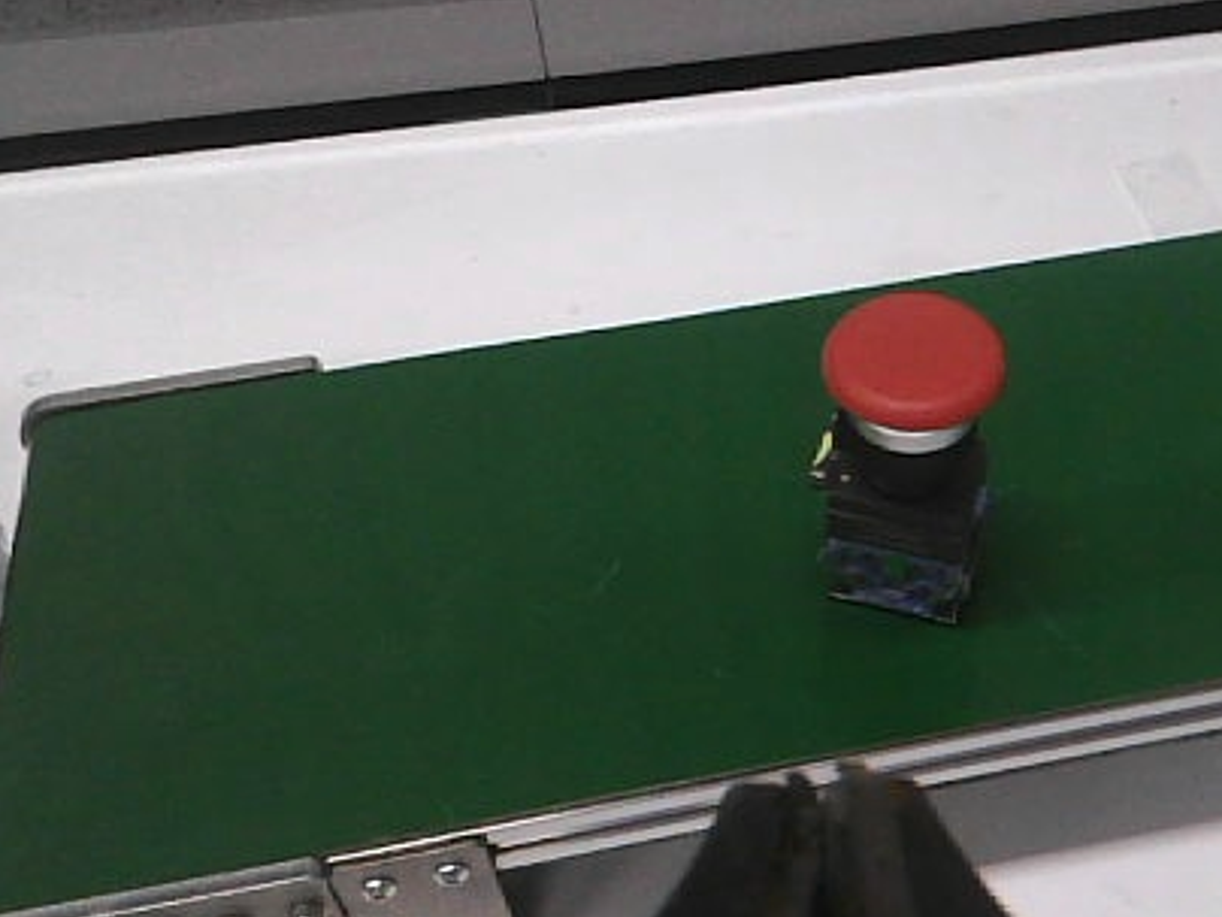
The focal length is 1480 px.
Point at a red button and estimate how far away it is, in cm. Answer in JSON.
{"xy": [914, 361], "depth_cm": 30.1}
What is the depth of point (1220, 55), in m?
0.611
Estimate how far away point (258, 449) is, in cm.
38.9
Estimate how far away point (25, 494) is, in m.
0.382
